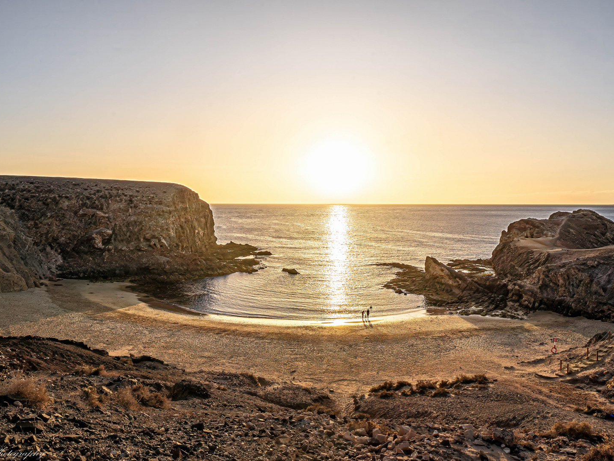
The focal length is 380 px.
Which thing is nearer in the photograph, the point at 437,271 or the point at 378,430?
the point at 378,430

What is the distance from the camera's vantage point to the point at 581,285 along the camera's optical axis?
31330mm

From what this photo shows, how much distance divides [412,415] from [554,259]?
30.2m

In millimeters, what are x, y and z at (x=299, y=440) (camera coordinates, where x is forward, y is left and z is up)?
(10932, 199, -5993)

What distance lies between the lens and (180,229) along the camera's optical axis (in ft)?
180

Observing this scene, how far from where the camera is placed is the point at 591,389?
1607 cm

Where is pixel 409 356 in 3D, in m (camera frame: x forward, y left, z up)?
(22.95, -6.24, -7.65)

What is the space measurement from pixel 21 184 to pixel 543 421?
59.6 m

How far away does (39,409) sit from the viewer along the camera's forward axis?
31.3 ft

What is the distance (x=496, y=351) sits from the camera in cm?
2364

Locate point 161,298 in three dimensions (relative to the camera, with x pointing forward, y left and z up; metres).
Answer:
(38.10, 14.16, -6.67)

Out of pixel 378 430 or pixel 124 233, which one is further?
pixel 124 233

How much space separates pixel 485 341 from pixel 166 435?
2231 cm

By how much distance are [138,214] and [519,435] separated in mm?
49340

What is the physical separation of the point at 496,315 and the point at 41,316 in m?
35.5

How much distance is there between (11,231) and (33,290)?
7639 millimetres

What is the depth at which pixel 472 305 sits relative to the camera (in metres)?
36.0

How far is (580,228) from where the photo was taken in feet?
161

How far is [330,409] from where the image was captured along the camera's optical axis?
14.7 m

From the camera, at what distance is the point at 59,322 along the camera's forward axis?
88.9 feet

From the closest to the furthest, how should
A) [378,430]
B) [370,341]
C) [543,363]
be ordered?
[378,430] → [543,363] → [370,341]

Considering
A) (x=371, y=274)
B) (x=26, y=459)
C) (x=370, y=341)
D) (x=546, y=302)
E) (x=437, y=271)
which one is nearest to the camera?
(x=26, y=459)

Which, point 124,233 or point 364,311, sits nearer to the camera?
point 364,311
